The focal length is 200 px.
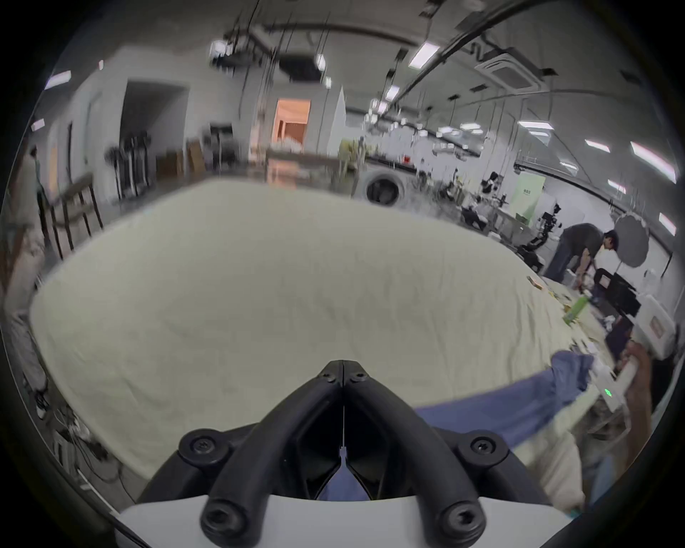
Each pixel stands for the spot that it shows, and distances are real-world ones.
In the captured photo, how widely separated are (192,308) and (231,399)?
0.16 m

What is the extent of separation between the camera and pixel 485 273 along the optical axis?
623 millimetres

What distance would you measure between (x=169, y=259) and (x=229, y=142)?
6.19 metres

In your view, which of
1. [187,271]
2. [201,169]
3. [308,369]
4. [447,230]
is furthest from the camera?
[201,169]

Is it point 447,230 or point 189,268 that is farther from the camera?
point 447,230

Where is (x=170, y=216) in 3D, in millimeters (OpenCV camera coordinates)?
(-542, -181, 464)

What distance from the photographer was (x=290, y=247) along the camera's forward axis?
1.531 feet

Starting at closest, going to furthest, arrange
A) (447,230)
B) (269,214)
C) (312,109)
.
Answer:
(269,214) → (447,230) → (312,109)

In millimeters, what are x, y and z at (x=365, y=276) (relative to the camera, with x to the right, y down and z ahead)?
(49, 4, 436)

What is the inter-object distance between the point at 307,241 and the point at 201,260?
0.853 feet

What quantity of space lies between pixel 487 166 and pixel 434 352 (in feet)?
25.44

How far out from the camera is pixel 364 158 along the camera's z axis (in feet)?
6.25

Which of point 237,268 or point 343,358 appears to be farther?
point 237,268

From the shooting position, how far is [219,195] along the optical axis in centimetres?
69.4

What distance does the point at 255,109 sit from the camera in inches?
171.56

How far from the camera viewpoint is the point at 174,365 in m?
0.18

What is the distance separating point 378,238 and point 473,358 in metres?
0.44

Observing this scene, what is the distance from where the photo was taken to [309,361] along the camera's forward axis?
244 millimetres

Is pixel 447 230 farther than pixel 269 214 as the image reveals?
Yes

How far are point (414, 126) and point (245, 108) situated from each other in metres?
6.05

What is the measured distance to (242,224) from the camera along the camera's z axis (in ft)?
1.69

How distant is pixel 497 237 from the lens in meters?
3.66

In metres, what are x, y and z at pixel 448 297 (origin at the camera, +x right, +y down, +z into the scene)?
(0.253, 0.056, 0.440)
